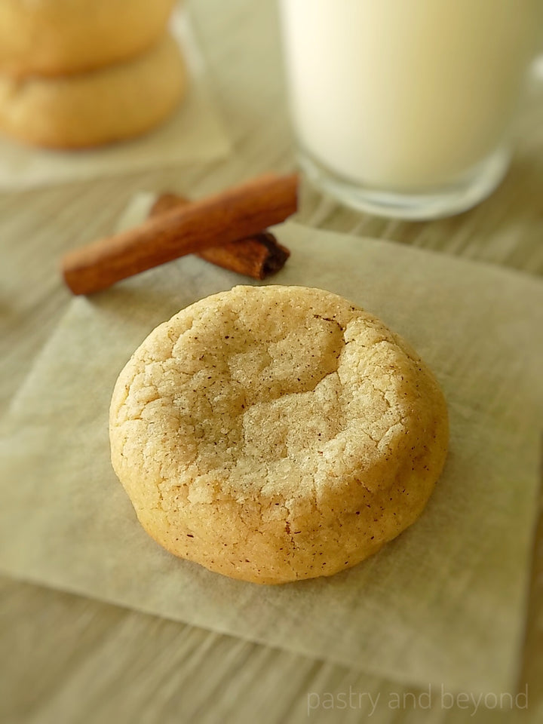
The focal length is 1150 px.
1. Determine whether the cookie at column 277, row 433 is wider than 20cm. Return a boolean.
false
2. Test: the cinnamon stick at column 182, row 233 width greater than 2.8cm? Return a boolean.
false
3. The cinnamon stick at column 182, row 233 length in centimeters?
6.2cm
